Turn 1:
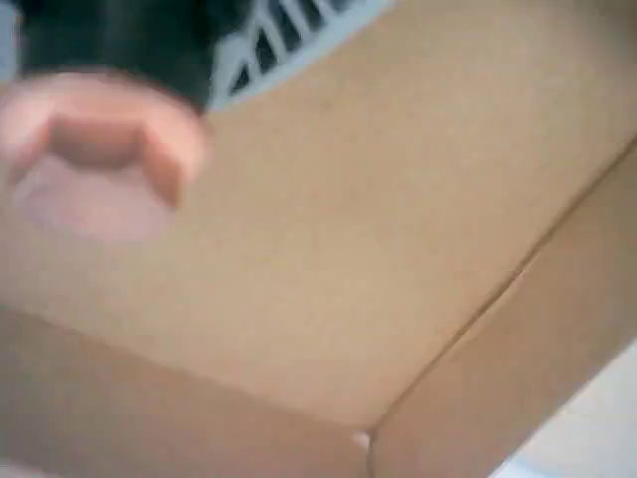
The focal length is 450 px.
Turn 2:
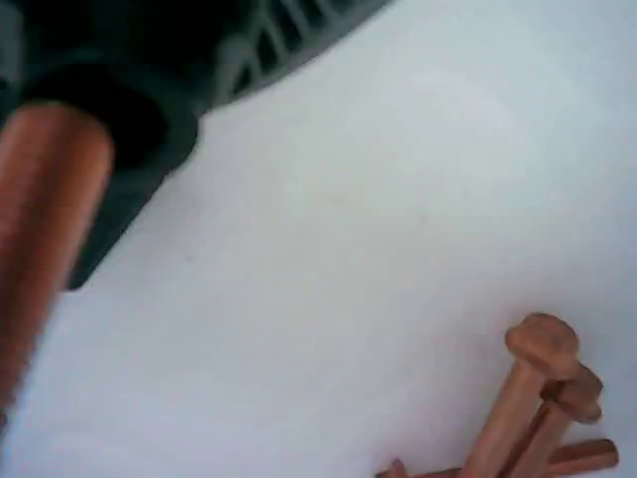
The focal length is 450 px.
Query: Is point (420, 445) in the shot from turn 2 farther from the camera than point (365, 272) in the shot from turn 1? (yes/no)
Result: No.
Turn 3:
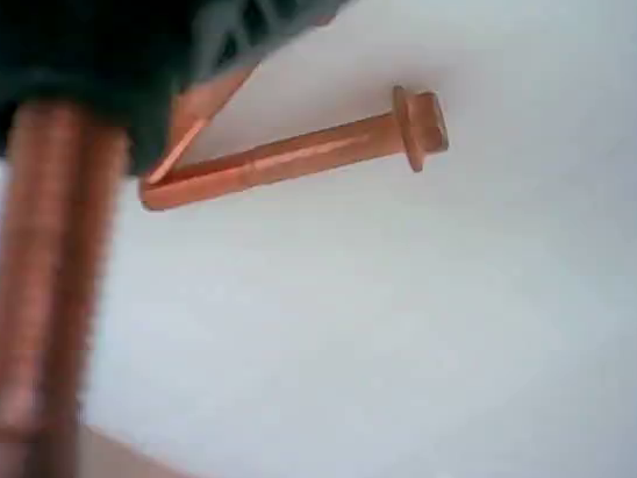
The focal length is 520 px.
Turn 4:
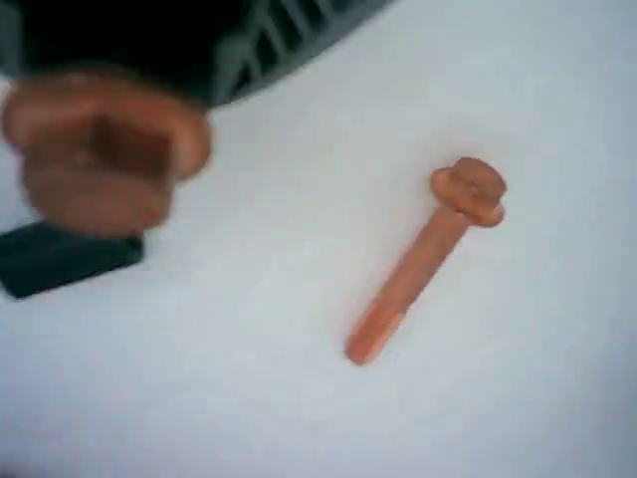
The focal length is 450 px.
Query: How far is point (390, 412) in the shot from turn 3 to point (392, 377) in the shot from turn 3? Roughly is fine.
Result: 2 cm.
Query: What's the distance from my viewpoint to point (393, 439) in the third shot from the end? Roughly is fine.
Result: 16 cm.
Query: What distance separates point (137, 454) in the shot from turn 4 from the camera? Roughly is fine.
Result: 20 cm.
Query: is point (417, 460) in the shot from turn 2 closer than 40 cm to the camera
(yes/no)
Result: Yes.
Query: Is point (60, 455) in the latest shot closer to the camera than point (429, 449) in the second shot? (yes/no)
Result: No.
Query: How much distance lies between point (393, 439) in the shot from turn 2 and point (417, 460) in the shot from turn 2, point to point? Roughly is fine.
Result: 1 cm.
